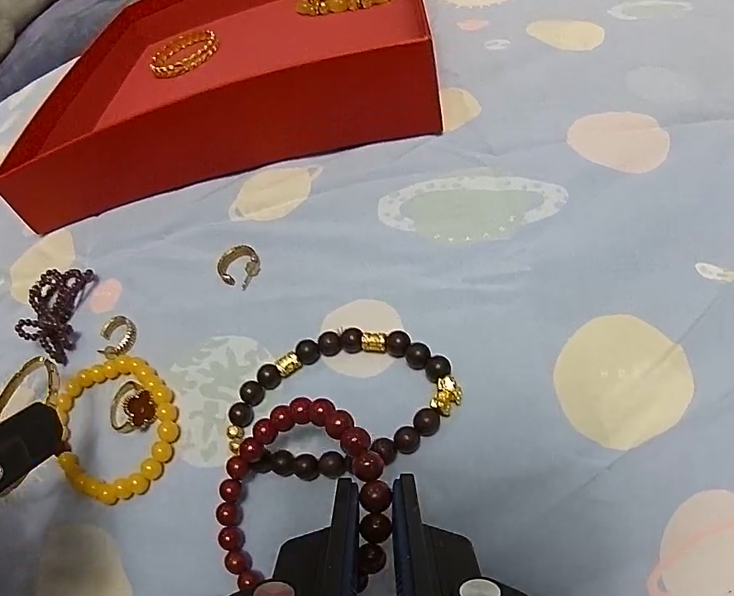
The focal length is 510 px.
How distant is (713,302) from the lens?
14.9 cm

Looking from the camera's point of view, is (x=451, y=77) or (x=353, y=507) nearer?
(x=353, y=507)

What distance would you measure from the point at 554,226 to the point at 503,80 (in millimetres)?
104

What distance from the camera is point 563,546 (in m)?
0.120

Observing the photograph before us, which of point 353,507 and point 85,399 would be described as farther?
point 85,399

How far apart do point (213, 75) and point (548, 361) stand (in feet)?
0.959

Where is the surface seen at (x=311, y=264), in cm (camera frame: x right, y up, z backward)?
(-2.1, 1.3, -19.7)

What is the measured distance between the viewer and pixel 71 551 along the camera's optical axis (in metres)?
0.152

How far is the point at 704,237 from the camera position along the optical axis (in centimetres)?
16.4

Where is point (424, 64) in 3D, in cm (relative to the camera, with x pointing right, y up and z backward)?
(2.2, 9.6, -19.4)

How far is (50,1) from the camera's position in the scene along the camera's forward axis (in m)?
0.961

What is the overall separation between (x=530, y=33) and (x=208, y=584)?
1.035 ft

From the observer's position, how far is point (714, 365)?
13.7cm

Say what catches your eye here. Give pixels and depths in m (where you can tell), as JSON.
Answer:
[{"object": "brown bead bracelet", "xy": [350, 384]}, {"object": "dark red bracelet", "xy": [292, 467]}, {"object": "table", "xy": [623, 277], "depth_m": 0.163}]

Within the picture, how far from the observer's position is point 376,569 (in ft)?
0.403

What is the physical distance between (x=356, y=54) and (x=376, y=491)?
0.162 m

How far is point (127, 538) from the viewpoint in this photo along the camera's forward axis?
0.492 ft

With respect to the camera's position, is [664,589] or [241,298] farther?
[241,298]
